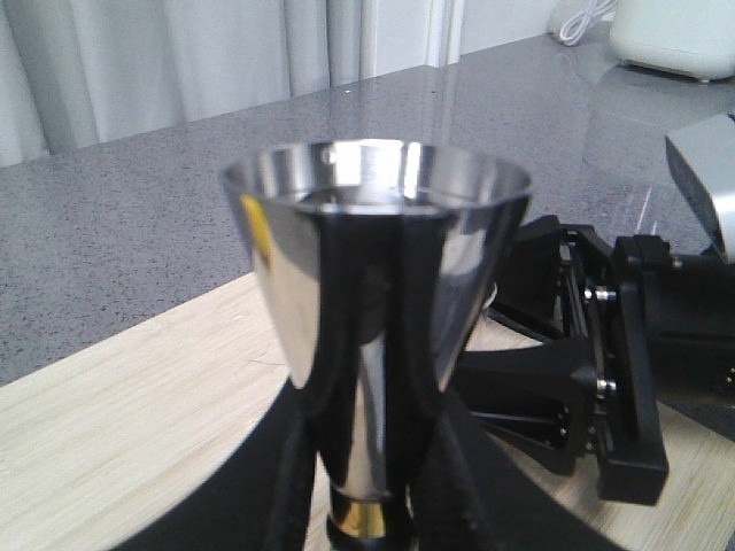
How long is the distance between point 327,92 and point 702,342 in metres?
0.61

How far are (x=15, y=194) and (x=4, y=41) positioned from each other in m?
0.13

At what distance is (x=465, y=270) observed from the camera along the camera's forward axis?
0.07 metres

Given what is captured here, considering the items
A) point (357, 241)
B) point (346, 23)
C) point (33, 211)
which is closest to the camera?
point (357, 241)

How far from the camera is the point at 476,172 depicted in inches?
3.79

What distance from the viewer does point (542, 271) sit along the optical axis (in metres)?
0.29

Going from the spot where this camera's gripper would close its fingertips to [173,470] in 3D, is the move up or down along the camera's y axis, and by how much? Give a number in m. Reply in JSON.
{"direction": "down", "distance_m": 0.060}

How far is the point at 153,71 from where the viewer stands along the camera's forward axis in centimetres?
59.6

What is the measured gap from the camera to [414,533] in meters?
0.10

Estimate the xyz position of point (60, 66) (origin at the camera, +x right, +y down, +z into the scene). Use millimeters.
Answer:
(-291, -176, 541)

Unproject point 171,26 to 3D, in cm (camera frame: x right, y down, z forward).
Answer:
(-20.8, -23.8, 60.4)

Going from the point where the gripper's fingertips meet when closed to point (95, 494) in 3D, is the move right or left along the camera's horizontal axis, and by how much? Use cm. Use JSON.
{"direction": "left", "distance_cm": 11.1}

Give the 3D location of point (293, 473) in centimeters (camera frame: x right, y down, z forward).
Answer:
(-1.0, 3.0, 7.7)

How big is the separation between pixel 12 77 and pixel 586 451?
537 mm

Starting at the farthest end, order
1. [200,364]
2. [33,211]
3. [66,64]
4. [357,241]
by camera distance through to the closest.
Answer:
[66,64], [33,211], [200,364], [357,241]

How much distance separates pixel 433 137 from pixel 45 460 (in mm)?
483

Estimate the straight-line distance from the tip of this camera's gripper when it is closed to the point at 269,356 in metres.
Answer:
0.19

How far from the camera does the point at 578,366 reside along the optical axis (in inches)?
7.83

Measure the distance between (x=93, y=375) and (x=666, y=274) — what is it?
268 mm

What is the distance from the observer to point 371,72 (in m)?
0.81

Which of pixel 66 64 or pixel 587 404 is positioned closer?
pixel 587 404

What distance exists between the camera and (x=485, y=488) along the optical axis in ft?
0.24

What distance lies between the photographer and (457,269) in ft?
0.23

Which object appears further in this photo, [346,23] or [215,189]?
[346,23]

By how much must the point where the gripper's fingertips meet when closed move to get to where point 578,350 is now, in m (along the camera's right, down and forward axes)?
(0.076, 0.003, 0.089)

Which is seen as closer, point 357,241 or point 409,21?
point 357,241

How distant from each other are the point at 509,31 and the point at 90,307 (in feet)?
2.85
